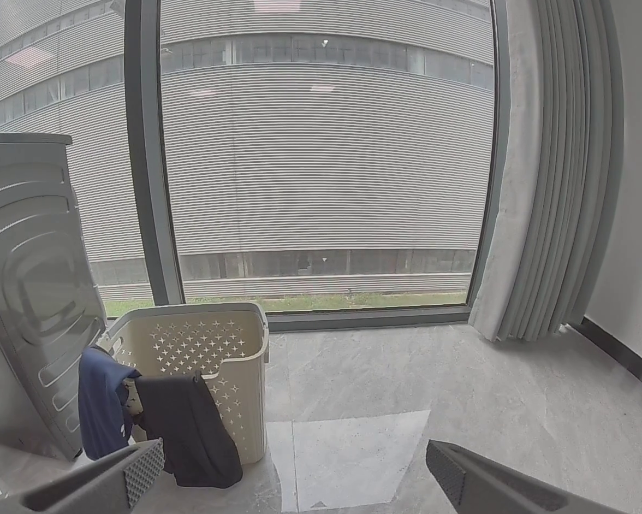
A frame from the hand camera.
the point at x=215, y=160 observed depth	104.8cm
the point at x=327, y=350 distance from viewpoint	109.5cm
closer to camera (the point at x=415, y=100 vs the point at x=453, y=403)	the point at x=453, y=403
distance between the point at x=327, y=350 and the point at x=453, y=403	51.1cm
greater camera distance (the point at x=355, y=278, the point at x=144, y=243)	the point at x=355, y=278
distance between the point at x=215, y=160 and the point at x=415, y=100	83.9cm
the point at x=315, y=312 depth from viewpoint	129.5cm
